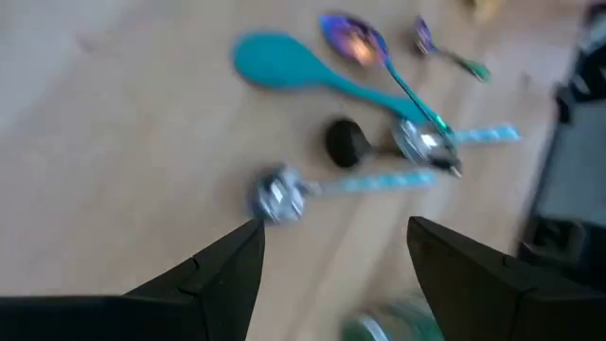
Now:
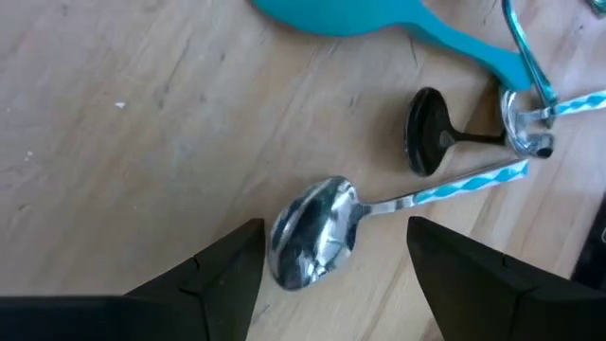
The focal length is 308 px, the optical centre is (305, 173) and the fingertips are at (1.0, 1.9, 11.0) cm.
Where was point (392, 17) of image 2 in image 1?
[316, 79]
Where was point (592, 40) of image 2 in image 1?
[479, 95]
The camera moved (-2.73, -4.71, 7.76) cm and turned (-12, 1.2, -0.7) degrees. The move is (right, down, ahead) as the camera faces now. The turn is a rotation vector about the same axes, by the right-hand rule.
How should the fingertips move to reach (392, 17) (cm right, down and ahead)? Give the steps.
Same point in image 1: (316, 79)
Lens distortion: small
Corrected for the turn = (316, 79) rotated by (12, -1.2, 0.7) degrees = (312, 3)
Shift in x = 312 - 392 = -80 px
Pixels from centre = 312 - 305 = 7 px
Depth = (focal length * move right - pixels from centre * move ahead) / shift = (308 * (-2.73) - 7 * 7.76) / (-80) = (-840.84 - 54.32) / (-80) = -895.16 / (-80) = 11.2 cm
Right of the camera = (x - centre x) * depth / focal length = (392 - 305) * 11.2 / 308 = 3.2 cm
Down from the camera = (y - centre y) * depth / focal length = (17 - 173) * 11.2 / 308 = -5.7 cm
From the fingertips = (right, down, depth) - fingertips = (3.2, -5.7, 11.2) - (1.0, 1.9, 11.0) = (2.2, -7.6, 0.2) cm
Is that point where the fingertips would close? no
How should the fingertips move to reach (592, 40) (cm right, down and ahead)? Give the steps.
Same point in image 1: (479, 95)
Lens distortion: small
Corrected for the turn = (479, 95) rotated by (12, -1.2, 0.7) degrees = (485, 25)
Shift in x = 485 - 592 = -107 px
Pixels from centre = 485 - 305 = 180 px
Depth = (focal length * move right - pixels from centre * move ahead) / shift = (308 * (-2.73) - 180 * 7.76) / (-107) = (-840.84 - 1396.8) / (-107) = -2237.64 / (-107) = 20.9 cm
Right of the camera ~ 19.7 cm
Down from the camera ~ -9.2 cm
From the fingertips = (right, down, depth) - fingertips = (19.7, -9.2, 20.9) - (1.0, 1.9, 11.0) = (18.7, -11.1, 9.9) cm
Is that point where the fingertips would close? no
